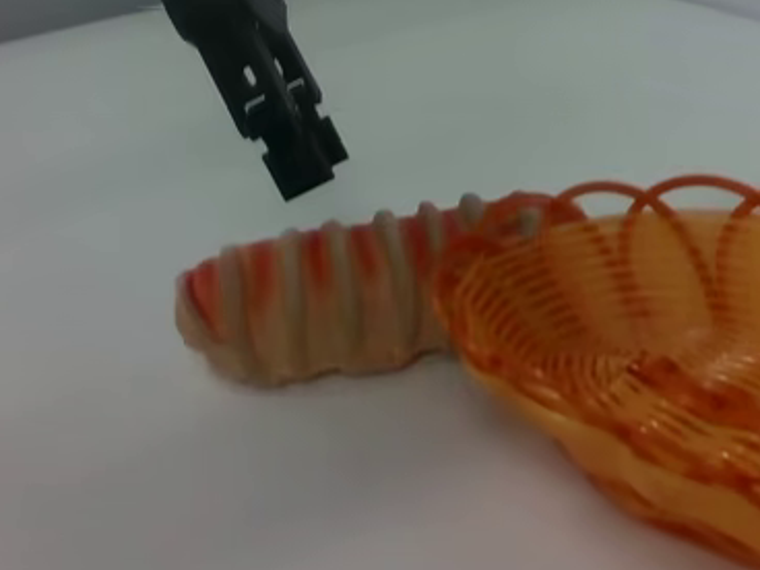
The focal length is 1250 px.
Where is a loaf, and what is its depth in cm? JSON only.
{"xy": [325, 281], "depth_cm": 40.3}
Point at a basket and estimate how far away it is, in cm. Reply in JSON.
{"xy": [715, 335], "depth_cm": 39.5}
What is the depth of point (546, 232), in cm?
41.4
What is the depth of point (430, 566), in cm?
32.9
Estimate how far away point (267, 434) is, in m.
0.40
